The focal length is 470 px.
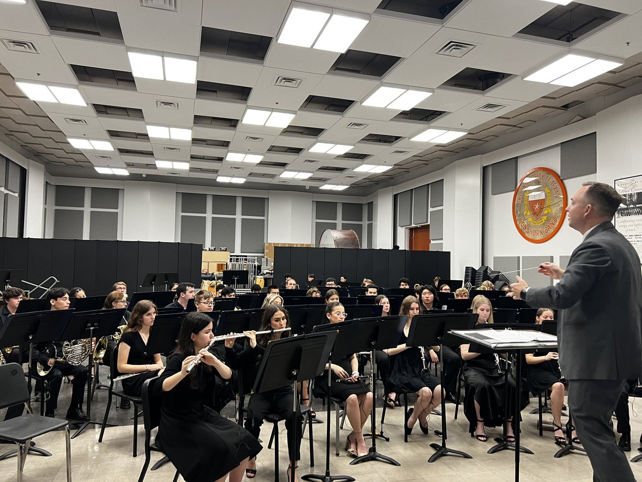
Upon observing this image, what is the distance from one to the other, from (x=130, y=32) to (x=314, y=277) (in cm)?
1001

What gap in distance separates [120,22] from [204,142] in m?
7.03

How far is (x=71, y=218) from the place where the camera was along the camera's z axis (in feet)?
61.3

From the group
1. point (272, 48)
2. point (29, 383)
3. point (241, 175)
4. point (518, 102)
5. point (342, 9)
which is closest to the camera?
point (29, 383)

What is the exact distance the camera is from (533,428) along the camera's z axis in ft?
16.7

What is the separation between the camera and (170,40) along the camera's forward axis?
658cm

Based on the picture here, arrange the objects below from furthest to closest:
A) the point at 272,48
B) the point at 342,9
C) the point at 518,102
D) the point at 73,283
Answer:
the point at 73,283 → the point at 518,102 → the point at 272,48 → the point at 342,9

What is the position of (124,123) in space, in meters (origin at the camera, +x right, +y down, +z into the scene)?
(-4.58, -2.72, 10.88)

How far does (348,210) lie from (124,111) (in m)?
12.4

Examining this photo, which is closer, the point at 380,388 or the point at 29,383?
the point at 29,383

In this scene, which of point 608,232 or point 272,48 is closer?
point 608,232

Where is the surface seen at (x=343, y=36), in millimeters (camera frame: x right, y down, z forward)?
(300, -2763, 6309)

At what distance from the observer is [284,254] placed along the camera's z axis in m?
15.0

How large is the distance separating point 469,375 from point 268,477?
91.9 inches

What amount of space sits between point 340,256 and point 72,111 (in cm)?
884

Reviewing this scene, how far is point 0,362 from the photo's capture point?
467cm

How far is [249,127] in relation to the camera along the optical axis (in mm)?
10852

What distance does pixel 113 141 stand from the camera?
1267 cm

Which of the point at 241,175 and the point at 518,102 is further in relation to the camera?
the point at 241,175

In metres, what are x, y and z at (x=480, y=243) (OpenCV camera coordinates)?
(4.61, 0.08, 13.49)

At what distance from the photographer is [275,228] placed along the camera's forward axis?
67.0 feet

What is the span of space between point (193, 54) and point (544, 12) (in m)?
4.85

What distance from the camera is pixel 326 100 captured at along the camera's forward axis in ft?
33.3
